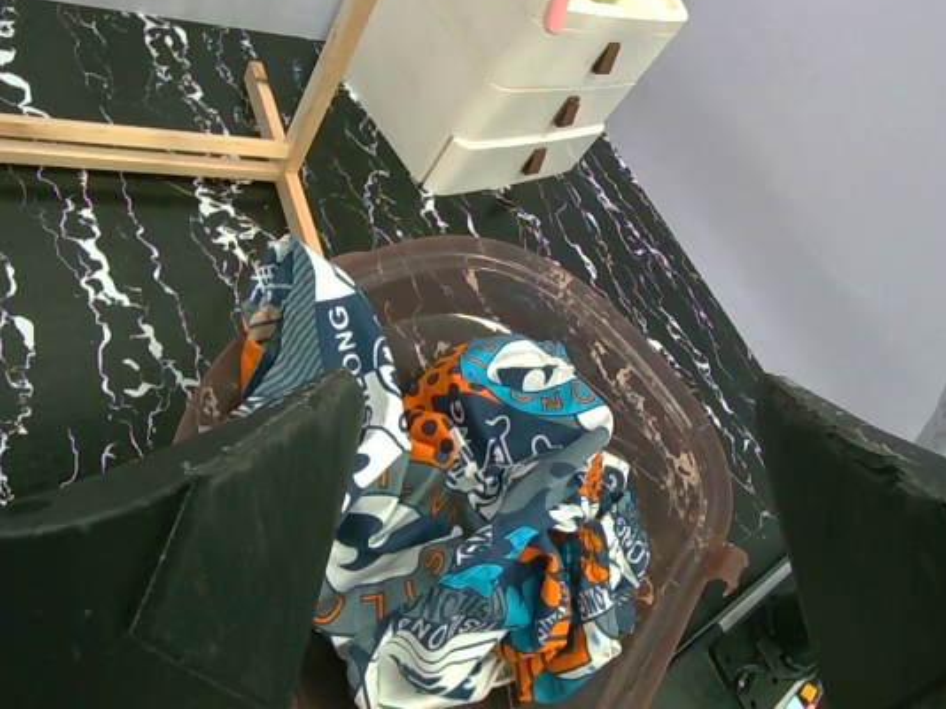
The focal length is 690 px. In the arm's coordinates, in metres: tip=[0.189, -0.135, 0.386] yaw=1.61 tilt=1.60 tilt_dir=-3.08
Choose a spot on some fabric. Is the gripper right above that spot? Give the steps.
Fabric: pixel (489, 553)
Where the gripper would land: (191, 706)
Gap right in the image ≈ 0.110 m
Gap up in the image ≈ 0.068 m
Image right, in the arm's axes = (cos(yaw), sin(yaw)) = (cos(1.61), sin(1.61)) = (-0.039, 0.999)
Image up, in the arm's axes = (-sin(yaw), cos(yaw)) = (-0.999, -0.039)
Move = gap right · image right + gap up · image up = 0.110 · (-0.039, 0.999) + 0.068 · (-0.999, -0.039) = (-0.072, 0.107) m
Target = tip + move = (0.189, -0.135) + (-0.072, 0.107) = (0.117, -0.028) m
Distance to move = √((-0.072)² + 0.107²) = 0.129 m
Lined up (within 0.02 m)? 0.129 ≥ 0.02, so no
